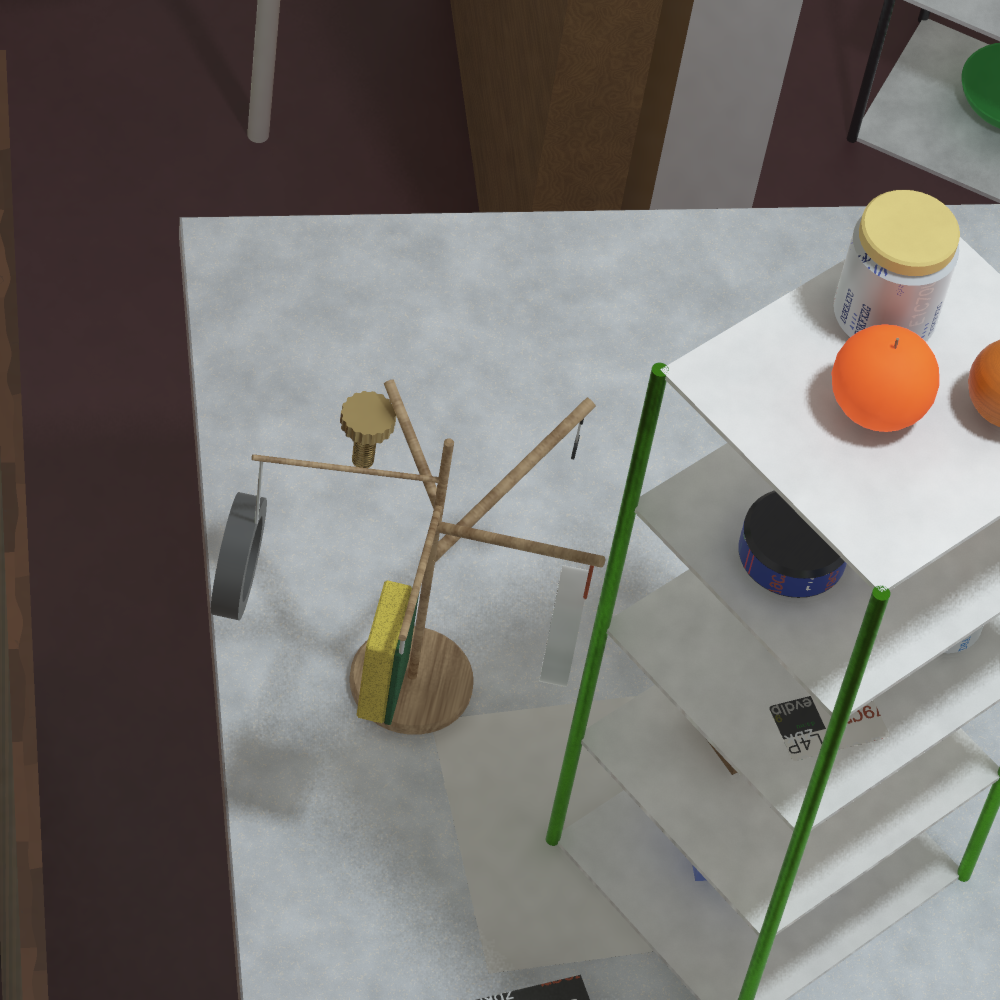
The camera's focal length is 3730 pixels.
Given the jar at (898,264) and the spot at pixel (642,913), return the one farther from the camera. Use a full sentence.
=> Looking at the jar at (898,264) and the spot at pixel (642,913), the one further back is the spot at pixel (642,913).
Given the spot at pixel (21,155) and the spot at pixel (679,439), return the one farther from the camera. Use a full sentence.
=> Looking at the spot at pixel (21,155) and the spot at pixel (679,439), the one further back is the spot at pixel (21,155).
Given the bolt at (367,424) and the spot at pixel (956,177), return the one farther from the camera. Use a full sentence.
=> Looking at the bolt at (367,424) and the spot at pixel (956,177), the one further back is the spot at pixel (956,177).
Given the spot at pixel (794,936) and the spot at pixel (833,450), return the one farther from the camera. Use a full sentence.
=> Looking at the spot at pixel (794,936) and the spot at pixel (833,450), the one further back is the spot at pixel (794,936).
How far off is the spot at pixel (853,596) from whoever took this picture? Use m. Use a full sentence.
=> In this image, the depth of the spot at pixel (853,596) is roughly 2.88 m.
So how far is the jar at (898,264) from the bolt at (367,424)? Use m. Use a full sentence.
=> A straight line from the jar at (898,264) to the bolt at (367,424) would be 0.63 m long.
